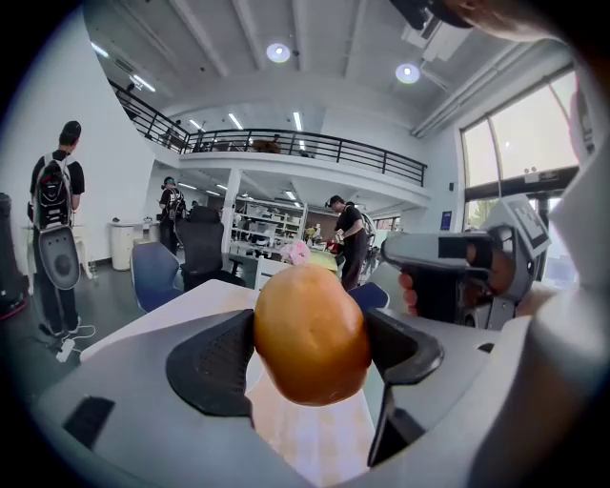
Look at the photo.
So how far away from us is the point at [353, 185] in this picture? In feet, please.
10.5
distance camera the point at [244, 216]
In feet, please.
12.0
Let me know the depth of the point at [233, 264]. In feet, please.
4.8
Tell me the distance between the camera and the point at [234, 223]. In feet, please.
12.6
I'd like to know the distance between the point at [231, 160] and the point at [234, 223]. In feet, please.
5.7
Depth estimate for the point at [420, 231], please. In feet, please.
11.0
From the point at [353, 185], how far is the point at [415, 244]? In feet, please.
11.6
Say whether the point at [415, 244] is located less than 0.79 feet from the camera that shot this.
Yes
